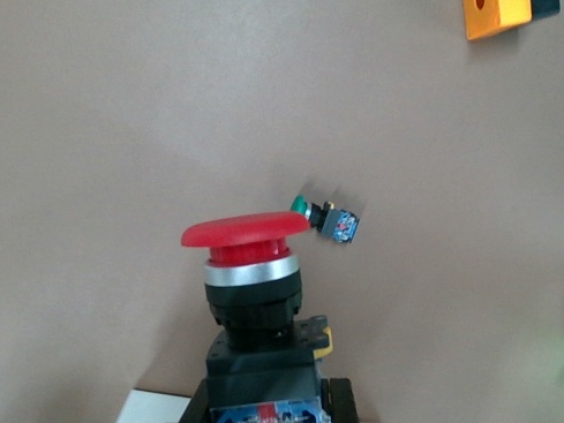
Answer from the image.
more distant of pixel x=103, y=205 / the red button at x=246, y=234 = pixel x=103, y=205
estimated 3D distance, pixel x=557, y=291 to the red button at x=246, y=234 (millimetres) = 616
pixel x=328, y=36 distance to camera (millimetres) = 513
pixel x=557, y=291 distance from lens (millimetres) = 592
pixel x=481, y=168 camera depth (millimetres) = 553
depth reading for pixel x=330, y=146 (millimetres) = 536
3D distance between pixel x=328, y=36 and pixel x=330, y=146 (millimetres) = 123
extra camera distance pixel x=525, y=285 compared to pixel x=97, y=90 (millimetres) = 80
